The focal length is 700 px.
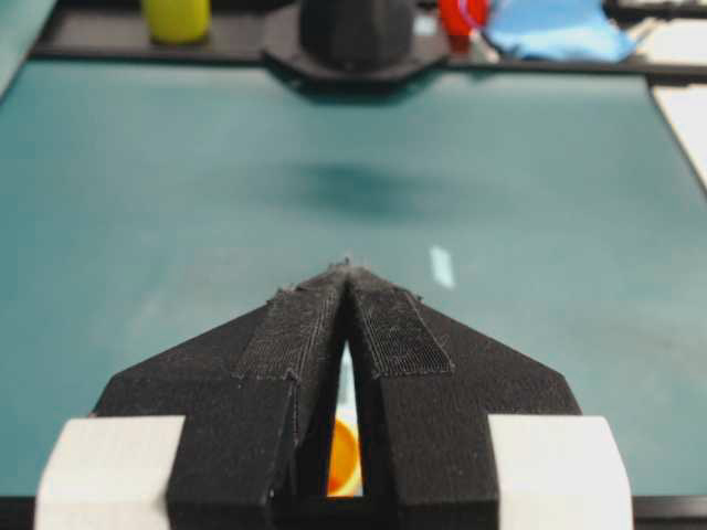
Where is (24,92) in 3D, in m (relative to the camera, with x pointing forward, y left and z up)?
(0.731, 0.330, 0.176)

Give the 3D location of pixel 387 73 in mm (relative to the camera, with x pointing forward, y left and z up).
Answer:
(754, -50, 201)

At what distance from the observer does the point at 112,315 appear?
1.656 ft

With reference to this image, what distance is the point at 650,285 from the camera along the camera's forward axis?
0.549 meters

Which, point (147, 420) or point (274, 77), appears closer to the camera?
point (147, 420)

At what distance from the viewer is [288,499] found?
0.230 feet

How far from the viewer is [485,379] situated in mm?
74

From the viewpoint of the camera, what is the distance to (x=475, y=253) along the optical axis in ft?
1.876

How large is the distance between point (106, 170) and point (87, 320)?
0.190 m

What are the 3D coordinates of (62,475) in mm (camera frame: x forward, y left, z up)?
(61, 24, -19)

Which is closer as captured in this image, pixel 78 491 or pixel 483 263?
pixel 78 491

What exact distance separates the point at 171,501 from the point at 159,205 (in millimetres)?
567

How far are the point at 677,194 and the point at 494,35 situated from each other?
1.061 feet

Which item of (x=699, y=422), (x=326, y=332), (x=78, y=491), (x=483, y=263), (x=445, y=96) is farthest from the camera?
(x=445, y=96)

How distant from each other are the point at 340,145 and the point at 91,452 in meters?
0.636

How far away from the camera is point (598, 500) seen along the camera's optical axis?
60 mm

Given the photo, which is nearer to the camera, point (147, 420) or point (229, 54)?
point (147, 420)

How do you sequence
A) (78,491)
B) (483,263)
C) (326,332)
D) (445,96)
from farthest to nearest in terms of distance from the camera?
1. (445,96)
2. (483,263)
3. (326,332)
4. (78,491)

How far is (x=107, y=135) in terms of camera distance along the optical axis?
68.3 cm

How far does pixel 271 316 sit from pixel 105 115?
67.1 centimetres

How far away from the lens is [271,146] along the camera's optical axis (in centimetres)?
68.2

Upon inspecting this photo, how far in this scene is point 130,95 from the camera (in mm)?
739

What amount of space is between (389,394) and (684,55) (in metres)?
0.938
